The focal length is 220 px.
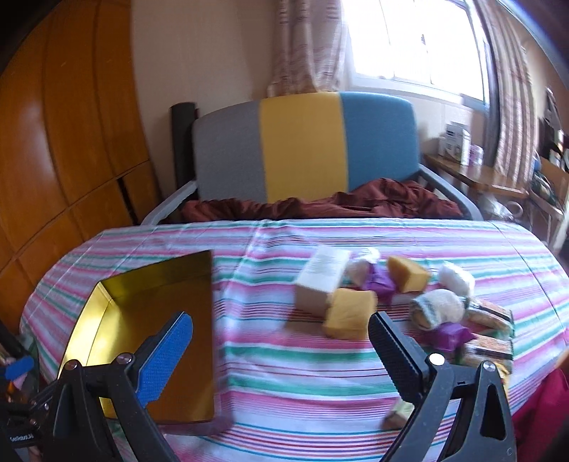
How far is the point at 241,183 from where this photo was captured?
102.4 cm

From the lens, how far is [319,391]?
19.9 centimetres

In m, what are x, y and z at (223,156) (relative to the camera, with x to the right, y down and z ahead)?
(-0.279, -0.453, 0.989)

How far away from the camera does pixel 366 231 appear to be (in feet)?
1.476

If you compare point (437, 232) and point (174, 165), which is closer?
point (437, 232)

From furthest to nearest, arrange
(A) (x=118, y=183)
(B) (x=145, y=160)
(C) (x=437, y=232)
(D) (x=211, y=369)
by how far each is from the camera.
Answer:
(B) (x=145, y=160) → (A) (x=118, y=183) → (C) (x=437, y=232) → (D) (x=211, y=369)

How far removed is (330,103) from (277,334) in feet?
3.197

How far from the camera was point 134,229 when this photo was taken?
0.641m

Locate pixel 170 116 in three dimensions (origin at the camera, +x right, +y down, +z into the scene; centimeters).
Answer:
(-64.6, -78.2, 100.5)

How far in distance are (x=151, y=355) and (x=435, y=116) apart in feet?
5.231

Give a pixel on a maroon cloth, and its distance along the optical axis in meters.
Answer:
(373, 203), 0.588 meters

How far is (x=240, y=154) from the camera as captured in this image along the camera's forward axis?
3.182ft

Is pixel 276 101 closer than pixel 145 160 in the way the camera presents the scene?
Yes

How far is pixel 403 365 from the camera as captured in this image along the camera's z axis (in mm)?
67

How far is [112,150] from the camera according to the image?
90.8cm

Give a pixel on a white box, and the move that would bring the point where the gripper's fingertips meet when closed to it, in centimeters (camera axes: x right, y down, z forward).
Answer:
(322,277), offset (5.4, 0.2, 14.9)

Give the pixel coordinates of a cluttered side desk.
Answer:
(480, 174)

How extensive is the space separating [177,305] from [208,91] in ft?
4.160

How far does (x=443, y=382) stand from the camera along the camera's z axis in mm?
47

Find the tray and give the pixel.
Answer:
[89,313]

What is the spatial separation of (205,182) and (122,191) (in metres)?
0.563
